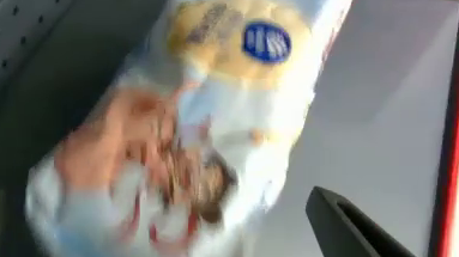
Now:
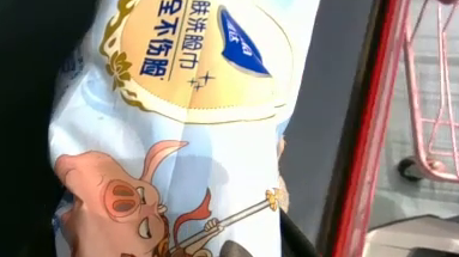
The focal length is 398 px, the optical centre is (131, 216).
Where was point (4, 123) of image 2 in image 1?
hidden
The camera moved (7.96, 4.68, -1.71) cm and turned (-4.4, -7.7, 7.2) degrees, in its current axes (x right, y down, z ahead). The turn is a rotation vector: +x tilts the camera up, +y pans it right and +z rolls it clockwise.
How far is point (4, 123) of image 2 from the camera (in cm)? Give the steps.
In image 1: hidden, so can't triangulate
Estimated depth ~ 26.0 cm
